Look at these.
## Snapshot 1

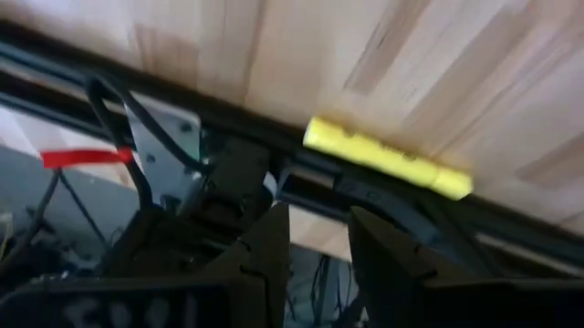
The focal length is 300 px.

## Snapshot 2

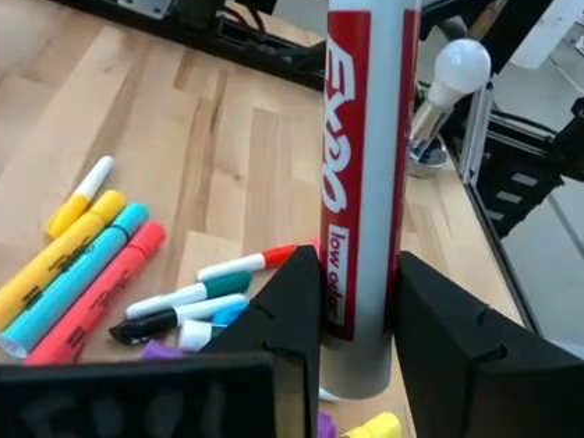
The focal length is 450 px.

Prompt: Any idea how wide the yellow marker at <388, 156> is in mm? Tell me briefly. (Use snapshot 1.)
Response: Something like 18 mm.

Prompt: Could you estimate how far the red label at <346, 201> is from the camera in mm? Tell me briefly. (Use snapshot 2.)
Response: Depth: 86 mm.

